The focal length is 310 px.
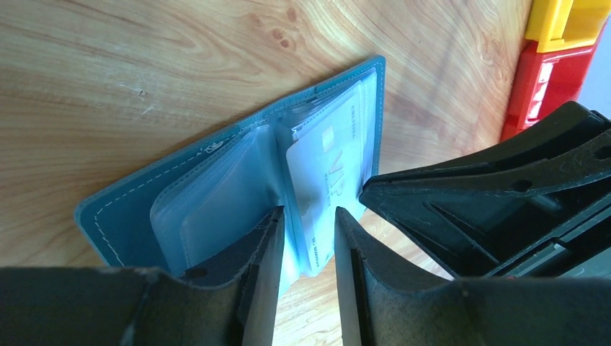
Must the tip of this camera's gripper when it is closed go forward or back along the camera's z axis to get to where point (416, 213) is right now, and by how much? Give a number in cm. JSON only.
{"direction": "forward", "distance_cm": 2.4}

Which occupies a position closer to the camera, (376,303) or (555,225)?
(376,303)

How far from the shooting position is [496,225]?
0.16 metres

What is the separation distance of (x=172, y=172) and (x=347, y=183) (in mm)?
92

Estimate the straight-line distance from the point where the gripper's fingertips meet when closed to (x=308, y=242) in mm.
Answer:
16

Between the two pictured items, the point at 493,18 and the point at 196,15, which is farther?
the point at 493,18

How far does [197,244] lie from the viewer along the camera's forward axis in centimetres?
10.9

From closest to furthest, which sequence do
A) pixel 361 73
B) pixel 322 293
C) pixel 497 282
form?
1. pixel 497 282
2. pixel 361 73
3. pixel 322 293

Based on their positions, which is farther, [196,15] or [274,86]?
[274,86]

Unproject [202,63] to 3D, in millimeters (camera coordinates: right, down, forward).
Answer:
(-36, -37, 103)

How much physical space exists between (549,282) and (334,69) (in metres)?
0.14

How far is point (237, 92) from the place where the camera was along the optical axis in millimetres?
117

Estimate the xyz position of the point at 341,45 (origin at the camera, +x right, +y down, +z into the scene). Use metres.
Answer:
(0.015, -0.064, 0.153)

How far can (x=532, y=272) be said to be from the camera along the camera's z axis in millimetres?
153

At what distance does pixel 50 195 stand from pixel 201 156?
4.3 centimetres

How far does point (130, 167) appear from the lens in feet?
0.32

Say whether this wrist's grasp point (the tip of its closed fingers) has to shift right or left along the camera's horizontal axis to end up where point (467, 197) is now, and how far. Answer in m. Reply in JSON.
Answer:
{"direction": "right", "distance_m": 0.080}

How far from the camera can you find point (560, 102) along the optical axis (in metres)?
0.52

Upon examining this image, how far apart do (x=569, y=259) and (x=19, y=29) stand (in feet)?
0.70

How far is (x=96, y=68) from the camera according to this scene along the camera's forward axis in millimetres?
82

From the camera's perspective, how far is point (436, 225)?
0.17 meters

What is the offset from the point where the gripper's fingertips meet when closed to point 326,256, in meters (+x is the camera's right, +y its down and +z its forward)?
(0.010, 0.028, 0.026)

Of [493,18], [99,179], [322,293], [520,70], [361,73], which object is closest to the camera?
[99,179]

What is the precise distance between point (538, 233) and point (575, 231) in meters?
0.01

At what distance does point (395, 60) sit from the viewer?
0.20m

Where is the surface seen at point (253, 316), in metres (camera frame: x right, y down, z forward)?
(-0.012, 0.030, 0.066)
